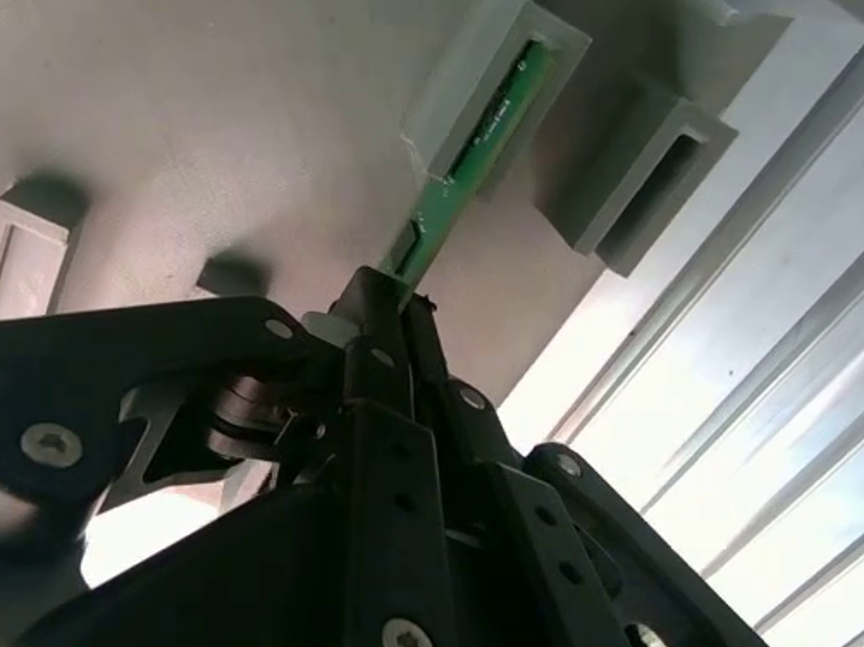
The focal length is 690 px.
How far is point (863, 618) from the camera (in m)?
0.25
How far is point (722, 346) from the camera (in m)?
0.19
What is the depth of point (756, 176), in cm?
16.5
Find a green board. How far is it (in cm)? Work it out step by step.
Pixel: (441, 202)
Endpoints: (395, 275), (543, 44)
Apparent span = √((543 − 395)² + (275 − 44)²) = 274 px
Physical span ≈ 5.6 cm
Distance = focal length × physical span ÷ apparent span = 690 × 5.6 ÷ 274 = 14.1 cm
